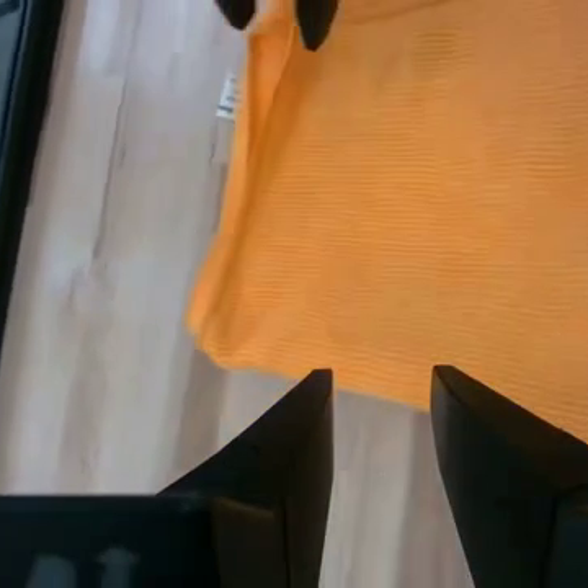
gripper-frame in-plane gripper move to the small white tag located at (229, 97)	left: 0.060 metres and up: 0.060 metres
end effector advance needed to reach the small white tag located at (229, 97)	0.181 metres
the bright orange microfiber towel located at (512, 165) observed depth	0.171 metres
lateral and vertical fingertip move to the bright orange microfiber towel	right: 0.049 metres and up: 0.038 metres
